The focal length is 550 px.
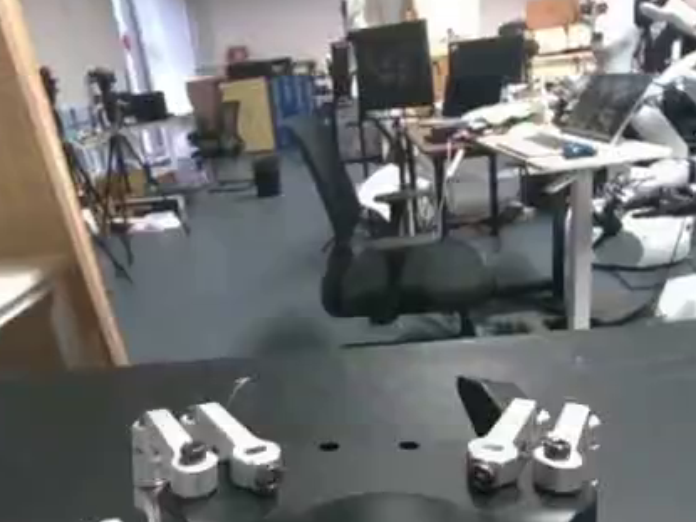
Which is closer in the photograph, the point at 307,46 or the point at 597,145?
the point at 597,145

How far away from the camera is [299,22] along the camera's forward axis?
629.2 cm

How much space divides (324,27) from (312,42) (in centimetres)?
21.6

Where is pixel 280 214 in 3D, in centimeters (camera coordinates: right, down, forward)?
(-58.5, -40.6, 471.9)

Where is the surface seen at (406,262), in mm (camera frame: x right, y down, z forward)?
(179, 5, 1701)

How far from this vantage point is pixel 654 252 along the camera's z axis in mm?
2604

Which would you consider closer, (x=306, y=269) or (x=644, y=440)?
(x=644, y=440)

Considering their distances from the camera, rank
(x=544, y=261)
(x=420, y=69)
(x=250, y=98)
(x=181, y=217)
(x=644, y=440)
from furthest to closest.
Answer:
(x=250, y=98)
(x=181, y=217)
(x=544, y=261)
(x=420, y=69)
(x=644, y=440)

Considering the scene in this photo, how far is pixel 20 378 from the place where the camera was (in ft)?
2.360

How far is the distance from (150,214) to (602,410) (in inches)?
196.81

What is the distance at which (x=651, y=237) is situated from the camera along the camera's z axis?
2587 millimetres

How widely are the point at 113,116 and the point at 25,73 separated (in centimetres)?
392.2

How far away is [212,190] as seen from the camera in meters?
5.889

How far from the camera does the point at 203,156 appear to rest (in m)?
6.198

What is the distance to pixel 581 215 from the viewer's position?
1.639m

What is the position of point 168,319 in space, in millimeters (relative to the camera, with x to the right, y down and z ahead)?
(-973, 317, 2927)

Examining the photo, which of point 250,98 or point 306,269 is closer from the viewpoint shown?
point 306,269

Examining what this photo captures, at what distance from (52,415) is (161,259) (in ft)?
11.377

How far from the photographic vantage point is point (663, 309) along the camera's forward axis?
1885mm

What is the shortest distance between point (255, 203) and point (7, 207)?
3804mm

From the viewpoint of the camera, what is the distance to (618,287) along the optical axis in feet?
8.150

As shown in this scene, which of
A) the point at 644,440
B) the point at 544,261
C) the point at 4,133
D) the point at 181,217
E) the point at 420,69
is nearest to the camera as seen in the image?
the point at 644,440

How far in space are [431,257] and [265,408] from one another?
1238 mm
